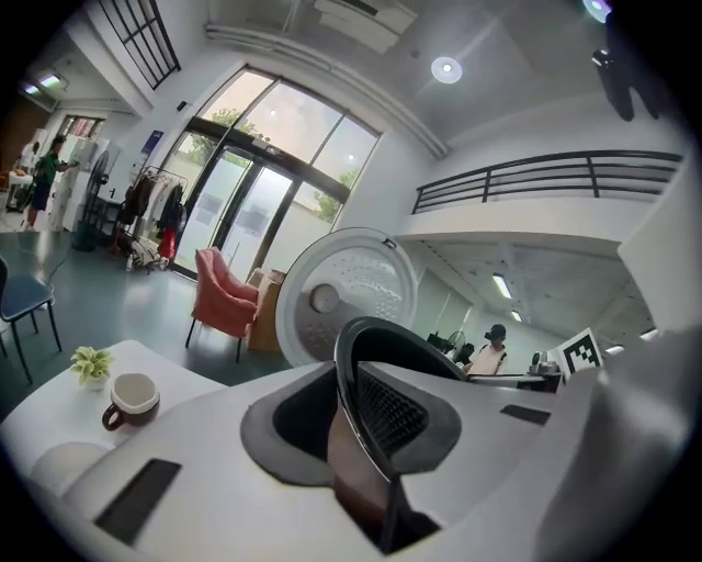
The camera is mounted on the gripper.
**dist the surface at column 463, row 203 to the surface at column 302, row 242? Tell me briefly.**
2.85 m or so.

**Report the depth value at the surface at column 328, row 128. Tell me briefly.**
It's roughly 2.59 m from the lens.

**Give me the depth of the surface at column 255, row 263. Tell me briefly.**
Close to 2.66 m.

